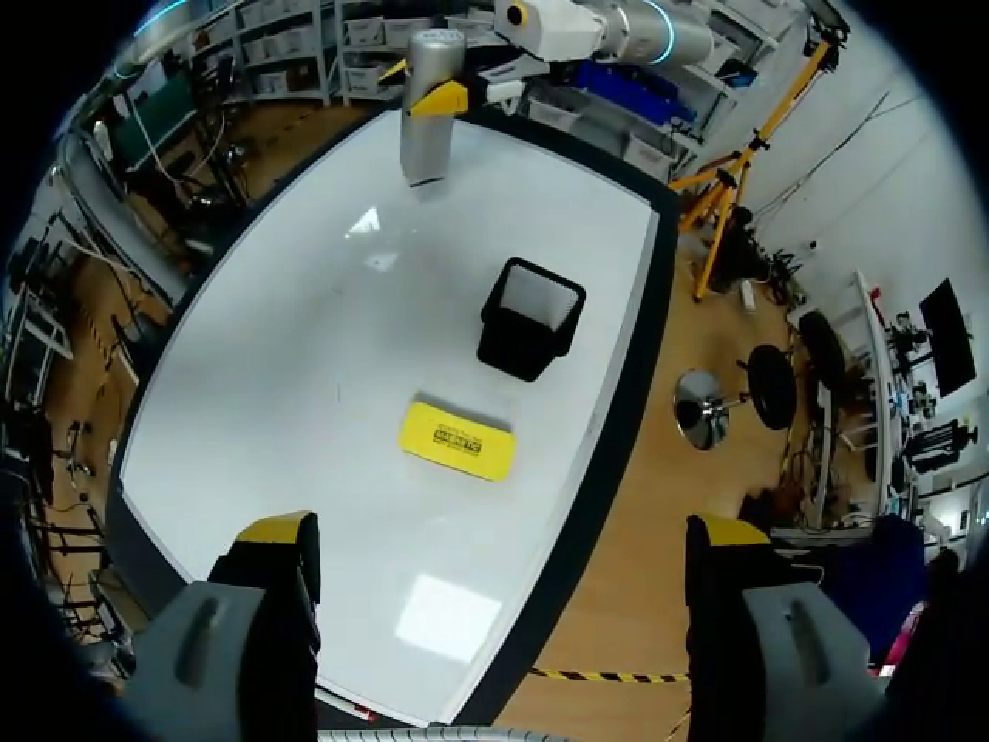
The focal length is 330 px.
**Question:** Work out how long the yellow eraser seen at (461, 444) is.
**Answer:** approx. 109 mm

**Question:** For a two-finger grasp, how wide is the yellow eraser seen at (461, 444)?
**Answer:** approx. 46 mm

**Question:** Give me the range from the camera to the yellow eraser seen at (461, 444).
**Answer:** approx. 302 mm

